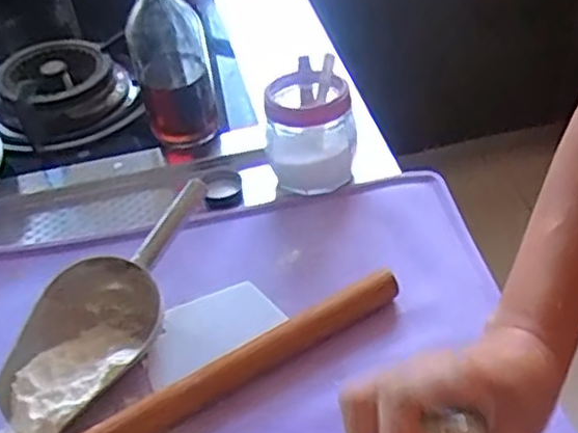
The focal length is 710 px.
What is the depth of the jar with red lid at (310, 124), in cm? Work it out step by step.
Edges: (307, 56), (313, 195)
Real size ≈ 13.5 cm
Size in the image = √((313 − 307)² + (195 − 56)²) = 139 px
Depth = focal length × real size / size in the image = 710 × 13.5 / 139 = 69.0 cm
